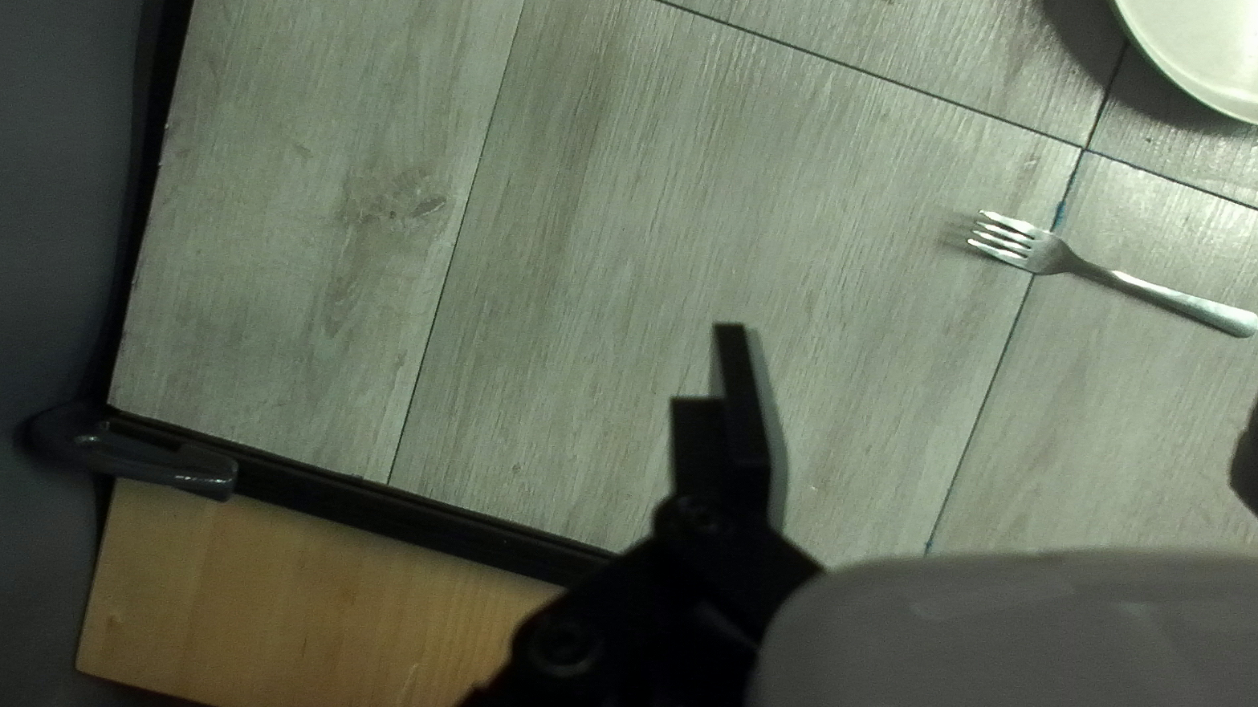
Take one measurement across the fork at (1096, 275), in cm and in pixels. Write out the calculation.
Real span ≈ 17.3 cm
Edges: (975, 227), (1251, 336)
Apparent span = √((1251 − 975)² + (336 − 227)²) = 297 px
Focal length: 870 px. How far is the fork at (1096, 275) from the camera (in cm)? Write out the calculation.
Distance from the camera = focal length × real span ÷ apparent span = 870 × 17.3 ÷ 297 = 50.7 cm
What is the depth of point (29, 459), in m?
0.437
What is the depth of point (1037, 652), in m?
0.072
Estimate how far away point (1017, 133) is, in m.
0.463
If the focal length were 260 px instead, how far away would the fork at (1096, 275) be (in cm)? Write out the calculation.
Distance from the camera = focal length × real span ÷ apparent span = 260 × 17.3 ÷ 297 = 15.1 cm
